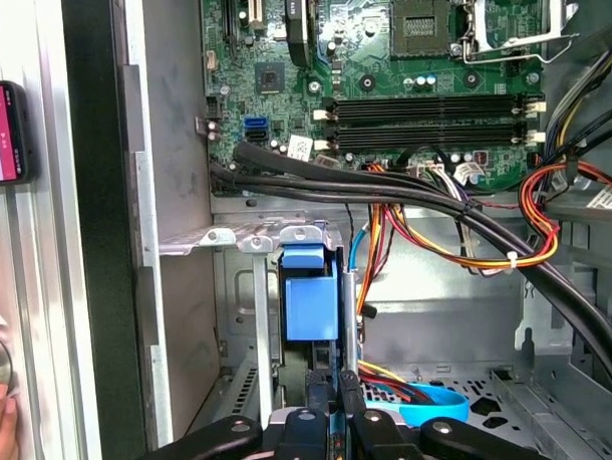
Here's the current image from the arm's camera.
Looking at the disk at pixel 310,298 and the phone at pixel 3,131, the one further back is the phone.
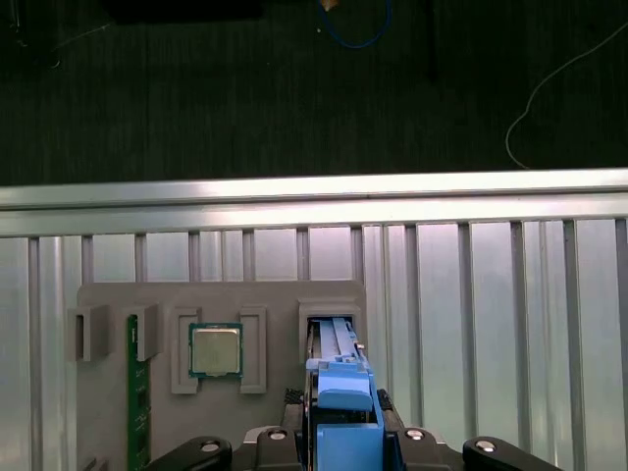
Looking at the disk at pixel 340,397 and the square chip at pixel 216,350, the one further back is the square chip.
